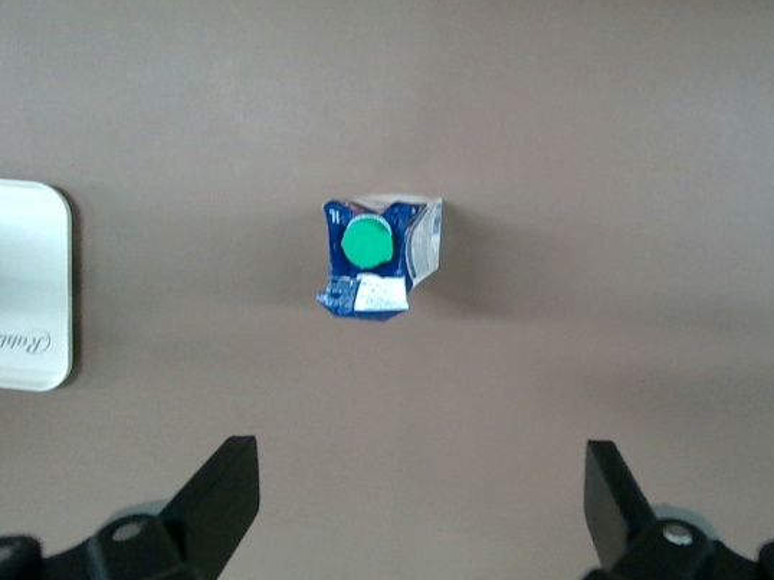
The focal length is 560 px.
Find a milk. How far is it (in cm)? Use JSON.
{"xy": [376, 255], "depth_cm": 36.2}
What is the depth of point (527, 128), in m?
0.540
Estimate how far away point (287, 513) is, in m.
0.603
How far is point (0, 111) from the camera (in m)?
0.562
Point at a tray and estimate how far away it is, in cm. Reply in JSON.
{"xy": [29, 285], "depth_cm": 57.5}
